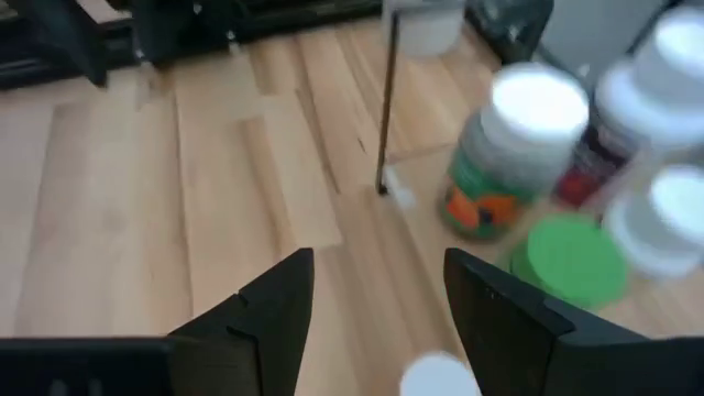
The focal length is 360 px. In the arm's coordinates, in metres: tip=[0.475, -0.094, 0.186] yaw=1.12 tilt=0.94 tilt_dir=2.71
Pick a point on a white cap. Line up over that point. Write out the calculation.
White cap: at (536, 111)
Where the gripper would land: (369, 363)
Error right in the image ≈ 0.083 m
Error up in the image ≈ 0.091 m
Image right, in the arm's axes = (cos(yaw), sin(yaw)) = (cos(1.12), sin(1.12)) = (0.436, 0.900)
Image up, in the arm's axes = (-sin(yaw), cos(yaw)) = (-0.900, 0.436)
Move = error right × image right + error up × image up = 0.083 × (0.436, 0.900) + 0.091 × (-0.900, 0.436) = (-0.046, 0.114) m
Goal = tip + move = (0.475, -0.094) + (-0.046, 0.114) = (0.429, 0.020) m
Distance to move = √((-0.046)² + 0.114²) = 0.123 m
Lined up before the move (within 0.02 m)? 0.123 ≥ 0.02, so no
